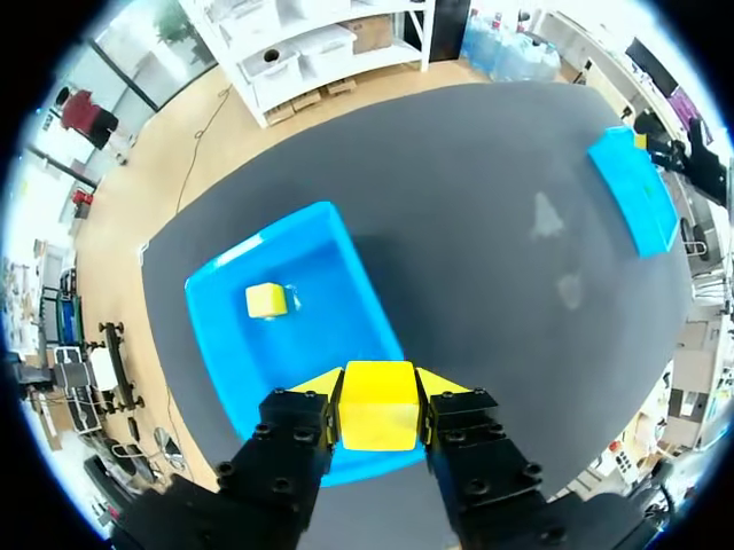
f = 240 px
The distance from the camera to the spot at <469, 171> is 26.4 cm.
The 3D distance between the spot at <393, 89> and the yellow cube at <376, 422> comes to 160.1 cm.
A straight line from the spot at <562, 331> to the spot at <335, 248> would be 29.3 cm long.
